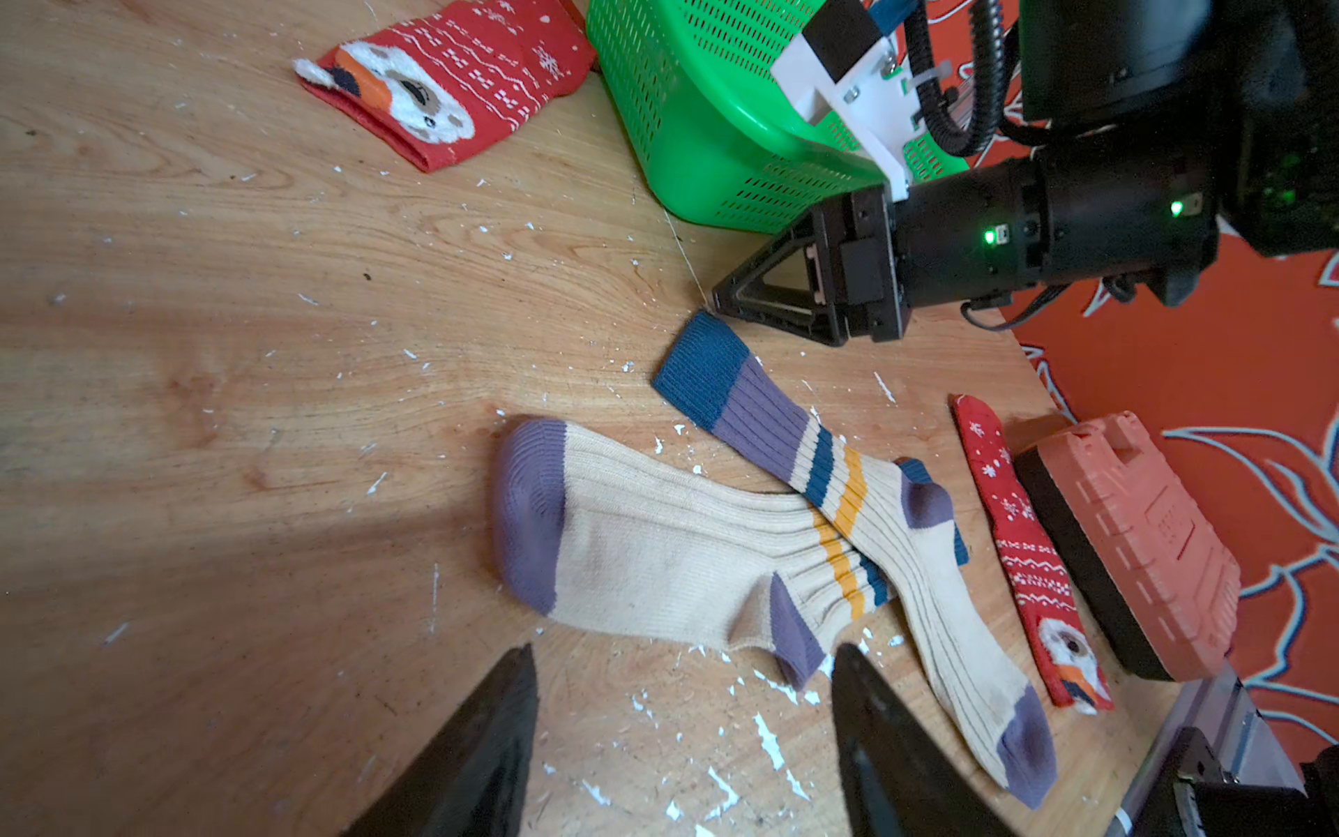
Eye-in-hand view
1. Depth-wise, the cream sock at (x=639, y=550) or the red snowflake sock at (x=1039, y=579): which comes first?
cream sock
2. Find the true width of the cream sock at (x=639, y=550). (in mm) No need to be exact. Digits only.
74
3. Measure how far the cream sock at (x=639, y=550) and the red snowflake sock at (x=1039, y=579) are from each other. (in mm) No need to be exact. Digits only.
345
